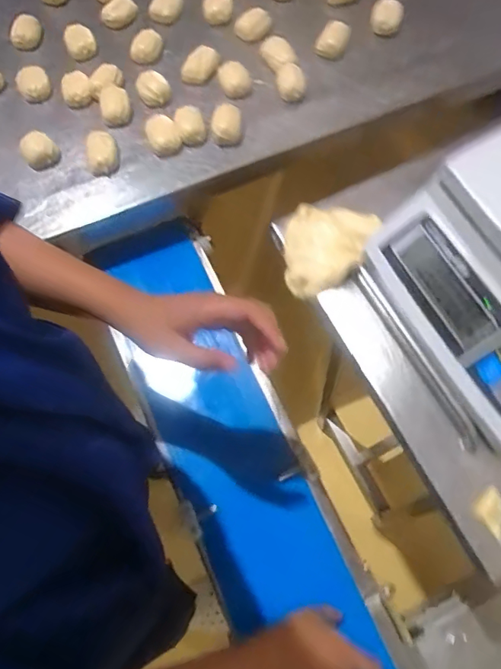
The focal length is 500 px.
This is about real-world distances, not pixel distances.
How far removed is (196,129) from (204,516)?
1.752ft

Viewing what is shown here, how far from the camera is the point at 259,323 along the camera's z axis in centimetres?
40.1

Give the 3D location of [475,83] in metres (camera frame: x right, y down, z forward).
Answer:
(0.332, -0.370, 0.740)

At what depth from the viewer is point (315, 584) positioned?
620mm

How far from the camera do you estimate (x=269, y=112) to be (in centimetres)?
77.5

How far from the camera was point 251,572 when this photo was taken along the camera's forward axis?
2.104ft

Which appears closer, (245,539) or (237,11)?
(245,539)

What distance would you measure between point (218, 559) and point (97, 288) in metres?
0.370

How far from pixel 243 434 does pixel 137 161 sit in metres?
0.429

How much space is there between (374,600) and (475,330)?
0.357m

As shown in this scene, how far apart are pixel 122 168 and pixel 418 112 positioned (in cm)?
46.6

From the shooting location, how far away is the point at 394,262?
0.503 meters

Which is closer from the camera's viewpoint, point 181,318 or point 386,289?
point 181,318

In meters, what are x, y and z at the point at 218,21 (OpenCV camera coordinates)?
(-0.054, -0.530, 0.850)

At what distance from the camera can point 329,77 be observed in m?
0.779

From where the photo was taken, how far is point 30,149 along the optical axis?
729 millimetres

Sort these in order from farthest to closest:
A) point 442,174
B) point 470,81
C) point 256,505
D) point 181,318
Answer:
point 470,81 → point 256,505 → point 442,174 → point 181,318

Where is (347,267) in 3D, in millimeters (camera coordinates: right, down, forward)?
(104, -72, 538)

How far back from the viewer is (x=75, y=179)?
0.723 m

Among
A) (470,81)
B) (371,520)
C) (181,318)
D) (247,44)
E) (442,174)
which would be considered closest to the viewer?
(181,318)

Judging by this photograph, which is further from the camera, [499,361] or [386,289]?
[386,289]

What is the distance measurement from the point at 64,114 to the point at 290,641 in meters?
0.813

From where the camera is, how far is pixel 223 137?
28.92 inches
